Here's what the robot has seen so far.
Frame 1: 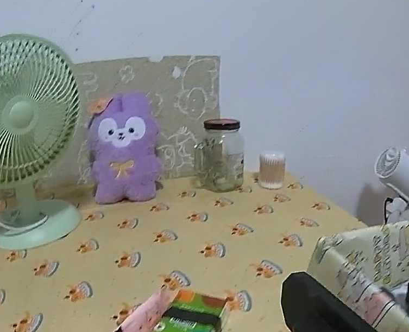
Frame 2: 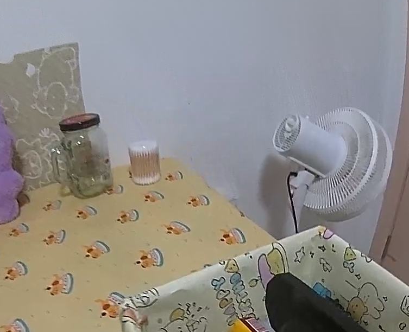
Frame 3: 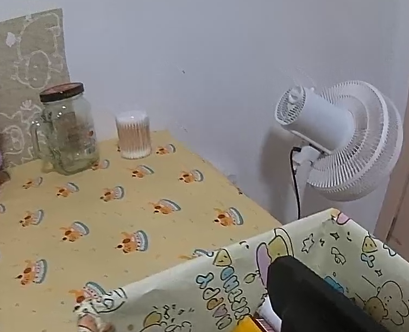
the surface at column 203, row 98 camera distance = 72.1 centimetres.
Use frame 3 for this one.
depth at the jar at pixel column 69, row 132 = 49.6 centimetres.
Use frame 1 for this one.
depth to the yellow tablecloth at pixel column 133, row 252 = 44.8 centimetres.
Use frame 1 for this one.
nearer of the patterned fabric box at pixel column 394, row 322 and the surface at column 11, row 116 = The patterned fabric box at pixel column 394, row 322.
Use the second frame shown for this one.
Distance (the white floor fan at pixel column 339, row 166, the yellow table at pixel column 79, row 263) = 59.8 centimetres.
